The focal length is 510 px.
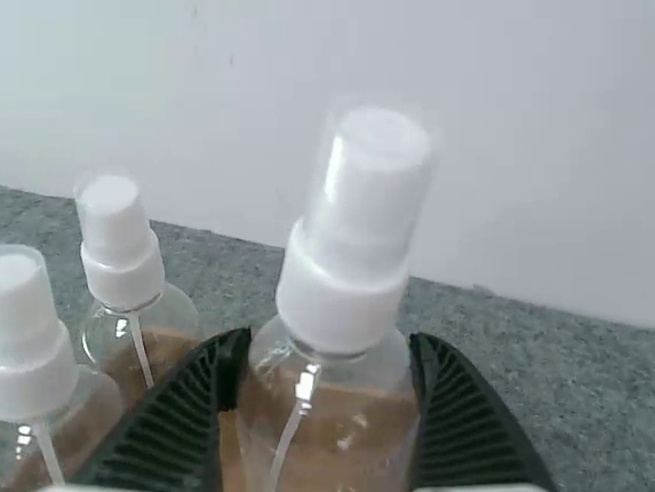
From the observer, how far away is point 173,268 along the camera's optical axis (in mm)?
383

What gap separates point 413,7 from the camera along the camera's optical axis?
27.8cm

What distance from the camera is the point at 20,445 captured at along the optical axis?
0.484 feet

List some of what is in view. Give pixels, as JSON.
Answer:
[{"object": "capped bottle", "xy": [325, 414]}]

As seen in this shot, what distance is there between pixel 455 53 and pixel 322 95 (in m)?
0.08

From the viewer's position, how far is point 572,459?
26.9 cm

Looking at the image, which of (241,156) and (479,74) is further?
(241,156)

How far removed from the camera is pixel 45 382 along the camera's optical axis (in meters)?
0.14

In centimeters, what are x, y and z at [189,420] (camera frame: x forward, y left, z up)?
(9.5, 2.5, -3.2)

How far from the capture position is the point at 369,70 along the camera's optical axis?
11.98 inches

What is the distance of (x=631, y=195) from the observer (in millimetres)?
302

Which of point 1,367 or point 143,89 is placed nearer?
point 1,367

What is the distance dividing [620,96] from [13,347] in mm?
294

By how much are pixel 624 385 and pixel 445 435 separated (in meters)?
0.28

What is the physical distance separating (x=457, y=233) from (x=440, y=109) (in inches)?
3.58

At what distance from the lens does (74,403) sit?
0.15 metres

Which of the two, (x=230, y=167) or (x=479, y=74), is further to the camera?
(x=230, y=167)

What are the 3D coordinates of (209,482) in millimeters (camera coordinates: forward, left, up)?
(85, 19, -38)
